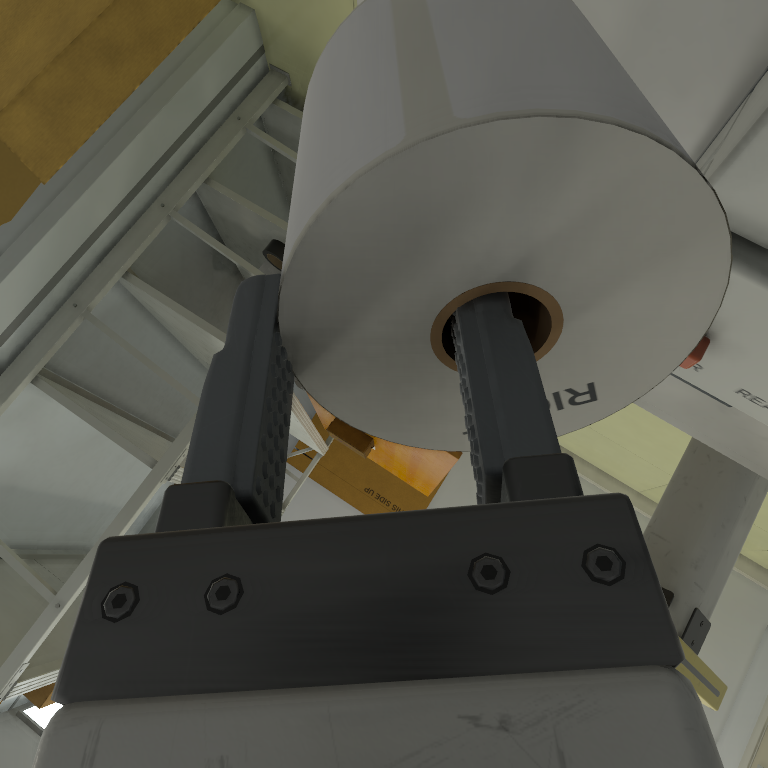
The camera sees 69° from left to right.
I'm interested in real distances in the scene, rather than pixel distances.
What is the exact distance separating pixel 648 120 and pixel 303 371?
0.259ft

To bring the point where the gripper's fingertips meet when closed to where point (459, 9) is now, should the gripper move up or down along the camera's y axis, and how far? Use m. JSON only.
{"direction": "up", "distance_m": 0.053}

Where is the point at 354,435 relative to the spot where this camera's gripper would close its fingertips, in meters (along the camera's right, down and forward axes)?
(-0.112, 0.222, 2.066)

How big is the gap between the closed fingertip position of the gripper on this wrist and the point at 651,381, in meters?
0.068

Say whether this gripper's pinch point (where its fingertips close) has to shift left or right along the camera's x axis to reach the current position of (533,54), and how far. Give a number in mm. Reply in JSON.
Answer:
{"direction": "right", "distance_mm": 29}

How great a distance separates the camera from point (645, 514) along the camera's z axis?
3235mm

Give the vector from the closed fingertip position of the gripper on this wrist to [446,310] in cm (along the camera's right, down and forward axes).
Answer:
(1.6, 0.7, -1.9)

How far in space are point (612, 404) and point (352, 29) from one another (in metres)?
0.108

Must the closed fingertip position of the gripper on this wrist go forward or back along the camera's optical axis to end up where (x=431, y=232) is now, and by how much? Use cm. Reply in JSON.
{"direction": "back", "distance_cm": 3.2}

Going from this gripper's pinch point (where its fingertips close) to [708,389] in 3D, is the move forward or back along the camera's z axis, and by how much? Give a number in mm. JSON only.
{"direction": "forward", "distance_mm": 128}

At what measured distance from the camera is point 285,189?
233.0cm

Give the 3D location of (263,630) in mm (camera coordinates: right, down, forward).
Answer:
(-14, 28, 64)

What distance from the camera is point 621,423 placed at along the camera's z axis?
262.1cm

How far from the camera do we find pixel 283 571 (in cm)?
6.8

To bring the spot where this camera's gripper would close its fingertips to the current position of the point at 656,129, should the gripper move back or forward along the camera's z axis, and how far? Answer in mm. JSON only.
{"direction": "back", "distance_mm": 40}

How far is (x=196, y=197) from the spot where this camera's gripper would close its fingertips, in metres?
1.975

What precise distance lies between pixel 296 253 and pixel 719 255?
0.250 feet

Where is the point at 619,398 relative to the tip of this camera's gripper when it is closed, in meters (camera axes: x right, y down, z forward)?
(0.059, 0.025, 0.005)

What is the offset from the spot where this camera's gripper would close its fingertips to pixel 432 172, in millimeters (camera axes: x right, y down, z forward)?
(11, -12, -41)

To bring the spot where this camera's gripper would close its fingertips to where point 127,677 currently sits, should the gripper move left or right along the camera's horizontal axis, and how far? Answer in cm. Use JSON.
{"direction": "left", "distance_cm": 2.5}
